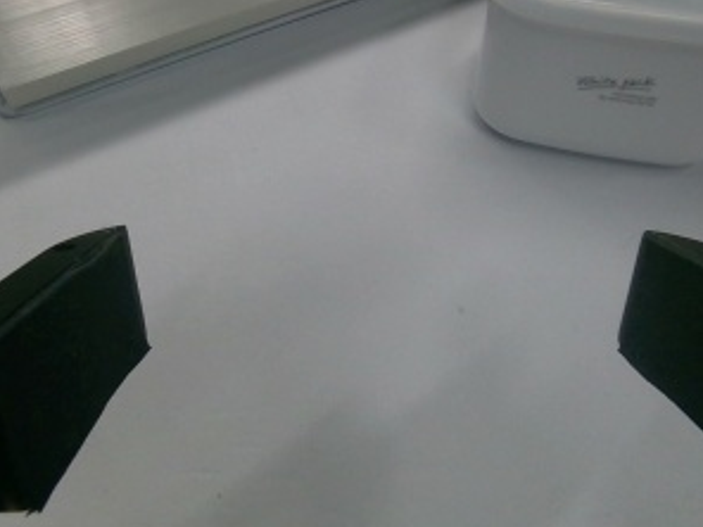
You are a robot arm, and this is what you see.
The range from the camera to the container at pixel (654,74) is 0.186 meters.
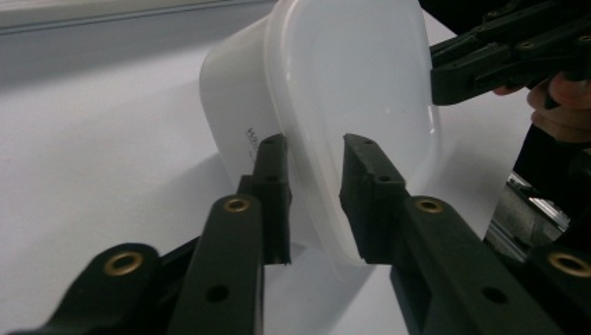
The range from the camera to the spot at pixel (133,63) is 0.205 meters.
